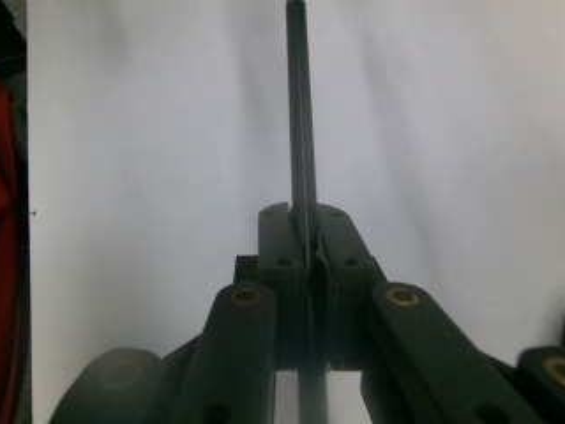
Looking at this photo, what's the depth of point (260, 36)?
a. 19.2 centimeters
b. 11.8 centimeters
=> a
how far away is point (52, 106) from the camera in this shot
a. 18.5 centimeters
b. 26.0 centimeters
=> a
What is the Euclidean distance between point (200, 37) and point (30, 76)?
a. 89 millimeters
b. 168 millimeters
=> a
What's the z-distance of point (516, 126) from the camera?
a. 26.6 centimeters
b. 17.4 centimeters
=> b
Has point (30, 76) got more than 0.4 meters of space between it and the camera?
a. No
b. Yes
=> a
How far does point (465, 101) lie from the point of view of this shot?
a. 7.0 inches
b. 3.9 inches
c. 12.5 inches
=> a
